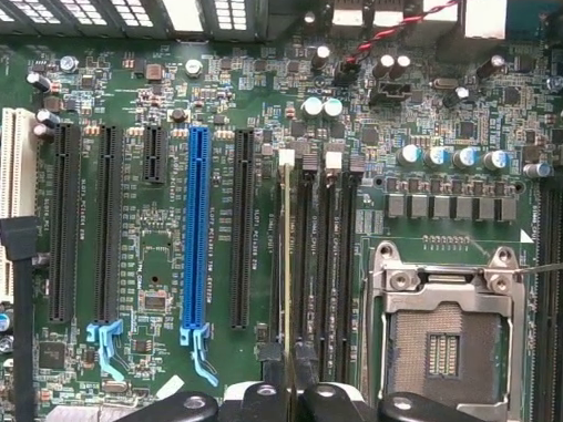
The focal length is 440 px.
Range to the empty silver processor socket seen at (444, 340) in centimetres? -> 20.5 cm
Range to the spot at pixel (466, 274) in centimetres? -> 20.6 cm
Range to the spot at pixel (136, 30) in centimetres? -> 19.4 cm
Range to the spot at pixel (393, 367) in centimetres? -> 20.4 cm
Range to the spot at pixel (545, 198) in centimetres? -> 21.1 cm
